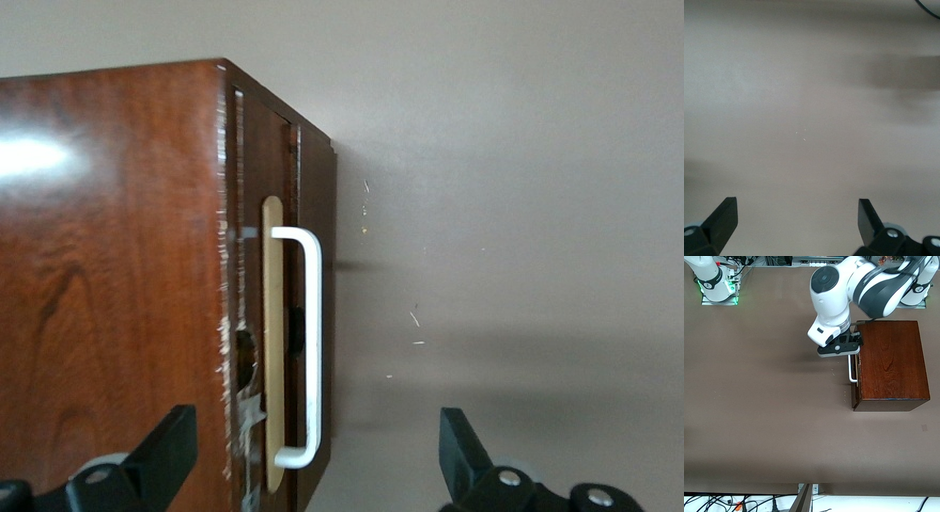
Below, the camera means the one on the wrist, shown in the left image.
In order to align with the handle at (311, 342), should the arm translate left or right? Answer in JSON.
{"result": "left"}
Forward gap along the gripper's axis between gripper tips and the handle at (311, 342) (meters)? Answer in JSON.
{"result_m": 0.105}
